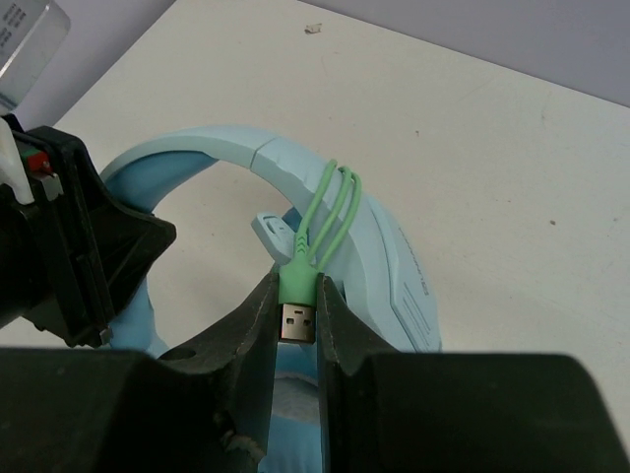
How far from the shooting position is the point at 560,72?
537 millimetres

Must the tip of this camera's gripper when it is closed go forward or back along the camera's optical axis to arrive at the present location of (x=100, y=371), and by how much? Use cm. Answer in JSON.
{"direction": "back", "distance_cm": 11.7}

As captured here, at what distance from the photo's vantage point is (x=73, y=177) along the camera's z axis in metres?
0.153

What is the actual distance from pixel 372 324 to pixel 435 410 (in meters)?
0.131

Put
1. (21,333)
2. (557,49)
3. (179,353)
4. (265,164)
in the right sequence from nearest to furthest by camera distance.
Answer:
(179,353) < (265,164) < (21,333) < (557,49)

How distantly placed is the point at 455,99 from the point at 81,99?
582 millimetres

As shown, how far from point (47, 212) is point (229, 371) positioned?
0.409ft

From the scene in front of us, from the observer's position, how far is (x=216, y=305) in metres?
0.462

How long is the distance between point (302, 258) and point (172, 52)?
63.3 cm

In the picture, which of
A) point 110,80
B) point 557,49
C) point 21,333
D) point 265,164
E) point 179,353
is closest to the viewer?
point 179,353

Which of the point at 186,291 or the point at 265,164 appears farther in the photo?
the point at 186,291

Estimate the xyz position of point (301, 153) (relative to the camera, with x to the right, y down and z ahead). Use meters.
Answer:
(-0.006, -0.041, 0.179)

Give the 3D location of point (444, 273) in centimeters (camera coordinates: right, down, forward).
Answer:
(15.2, 3.7, 45.3)

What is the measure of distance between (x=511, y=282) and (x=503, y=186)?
0.419 feet

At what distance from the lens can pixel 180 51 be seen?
63.8 cm

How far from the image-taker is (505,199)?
1.587 feet

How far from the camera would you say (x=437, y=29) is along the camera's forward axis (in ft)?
1.897

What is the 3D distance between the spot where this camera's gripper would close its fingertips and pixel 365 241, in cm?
3.8

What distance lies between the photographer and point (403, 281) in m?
0.176

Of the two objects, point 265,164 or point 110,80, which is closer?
point 265,164

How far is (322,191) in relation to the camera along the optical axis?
0.530ft

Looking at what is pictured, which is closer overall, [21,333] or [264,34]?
[21,333]

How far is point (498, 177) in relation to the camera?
1.628ft

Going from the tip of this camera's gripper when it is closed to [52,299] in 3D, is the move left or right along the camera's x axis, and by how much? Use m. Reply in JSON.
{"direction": "left", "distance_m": 0.104}

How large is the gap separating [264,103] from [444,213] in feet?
1.013

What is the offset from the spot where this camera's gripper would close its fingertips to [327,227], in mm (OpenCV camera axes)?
(11, -23, 9)

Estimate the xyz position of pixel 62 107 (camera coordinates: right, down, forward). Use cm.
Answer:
(-41.3, -21.9, 62.3)
